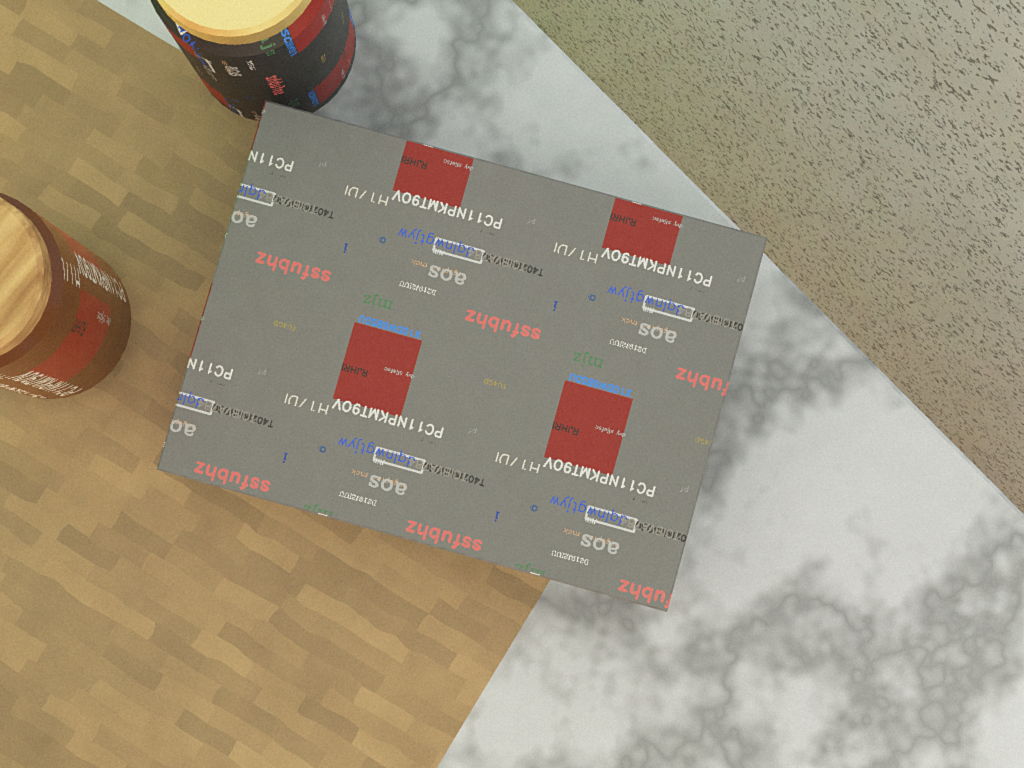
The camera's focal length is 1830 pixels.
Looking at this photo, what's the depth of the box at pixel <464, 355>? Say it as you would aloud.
seventy-four centimetres
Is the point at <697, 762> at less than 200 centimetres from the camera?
yes
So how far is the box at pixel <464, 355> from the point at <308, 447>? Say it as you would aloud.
seven centimetres
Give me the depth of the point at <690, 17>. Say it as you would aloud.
one hundred eight centimetres
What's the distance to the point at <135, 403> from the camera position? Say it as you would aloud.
eighty centimetres
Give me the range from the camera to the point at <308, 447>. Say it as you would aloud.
seventy-four centimetres
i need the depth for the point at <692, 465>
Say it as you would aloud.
seventy-four centimetres
